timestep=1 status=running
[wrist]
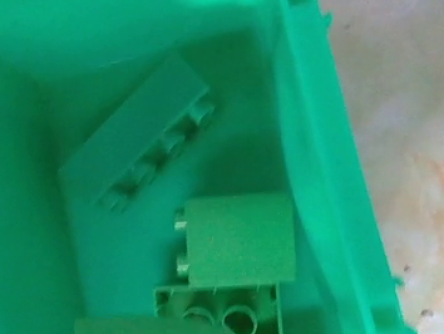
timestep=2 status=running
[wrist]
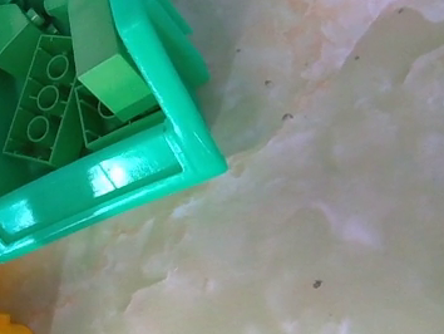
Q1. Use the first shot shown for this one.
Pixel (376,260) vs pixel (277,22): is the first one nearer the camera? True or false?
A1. True.

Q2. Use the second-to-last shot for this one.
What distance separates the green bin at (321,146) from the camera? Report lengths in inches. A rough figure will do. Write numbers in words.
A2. Five inches.

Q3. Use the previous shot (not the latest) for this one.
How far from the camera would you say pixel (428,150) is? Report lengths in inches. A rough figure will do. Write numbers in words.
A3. Eight inches.

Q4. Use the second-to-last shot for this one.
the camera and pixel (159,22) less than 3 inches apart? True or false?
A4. False.

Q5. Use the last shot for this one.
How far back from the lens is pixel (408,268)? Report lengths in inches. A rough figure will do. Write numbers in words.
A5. Seven inches.

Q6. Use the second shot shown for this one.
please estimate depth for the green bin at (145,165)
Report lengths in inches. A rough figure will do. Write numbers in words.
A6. Seven inches.

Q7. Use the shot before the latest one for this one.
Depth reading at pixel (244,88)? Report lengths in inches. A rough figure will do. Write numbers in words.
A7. Eight inches.

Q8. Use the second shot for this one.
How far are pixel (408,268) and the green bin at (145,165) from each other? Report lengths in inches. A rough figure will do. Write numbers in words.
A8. Four inches.

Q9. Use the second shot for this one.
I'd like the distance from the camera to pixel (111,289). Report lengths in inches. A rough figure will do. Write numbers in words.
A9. Nine inches.

